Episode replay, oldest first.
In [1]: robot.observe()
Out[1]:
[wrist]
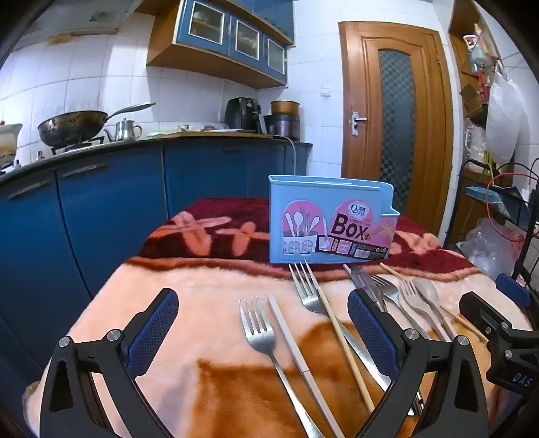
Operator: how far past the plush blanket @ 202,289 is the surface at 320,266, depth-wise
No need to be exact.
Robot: 48 mm.
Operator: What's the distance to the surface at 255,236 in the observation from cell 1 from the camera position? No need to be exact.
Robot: 342 mm.
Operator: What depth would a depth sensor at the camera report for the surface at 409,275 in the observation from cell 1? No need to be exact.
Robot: 230 mm.
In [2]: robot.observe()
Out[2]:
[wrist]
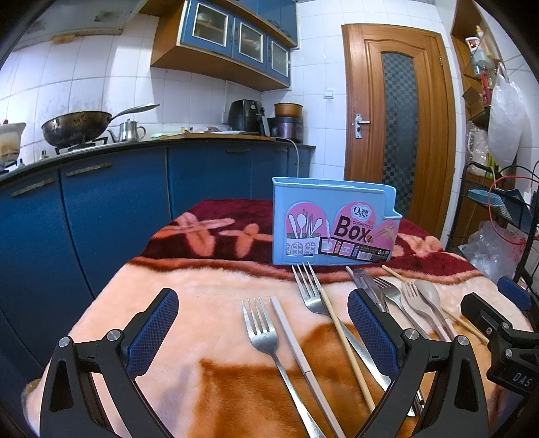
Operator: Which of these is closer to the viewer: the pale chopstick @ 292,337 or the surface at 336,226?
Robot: The pale chopstick @ 292,337.
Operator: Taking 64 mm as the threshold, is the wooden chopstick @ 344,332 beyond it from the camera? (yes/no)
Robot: Yes.
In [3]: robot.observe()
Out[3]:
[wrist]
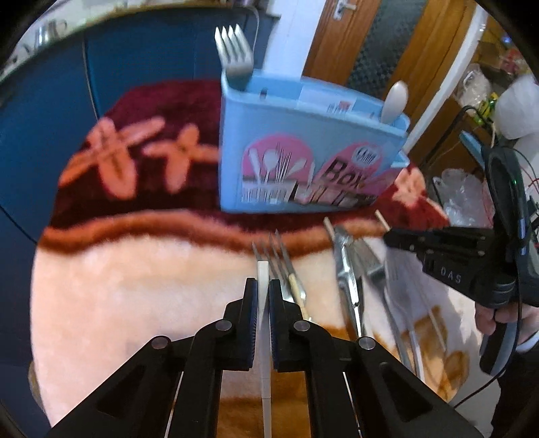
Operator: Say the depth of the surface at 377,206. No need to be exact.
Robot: 231 mm.
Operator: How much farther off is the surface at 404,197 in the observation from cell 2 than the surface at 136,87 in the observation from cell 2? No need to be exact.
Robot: 463 mm.
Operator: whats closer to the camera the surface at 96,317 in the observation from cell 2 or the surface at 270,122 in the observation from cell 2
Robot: The surface at 96,317 in the observation from cell 2.
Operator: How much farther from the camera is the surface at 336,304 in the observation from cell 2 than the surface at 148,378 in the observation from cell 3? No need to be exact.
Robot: 146 mm.
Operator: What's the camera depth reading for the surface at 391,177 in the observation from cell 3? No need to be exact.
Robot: 185 mm.
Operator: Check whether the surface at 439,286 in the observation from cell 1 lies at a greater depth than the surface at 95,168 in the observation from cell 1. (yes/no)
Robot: No.
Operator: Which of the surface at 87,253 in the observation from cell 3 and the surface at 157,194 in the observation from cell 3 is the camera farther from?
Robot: The surface at 157,194 in the observation from cell 3.
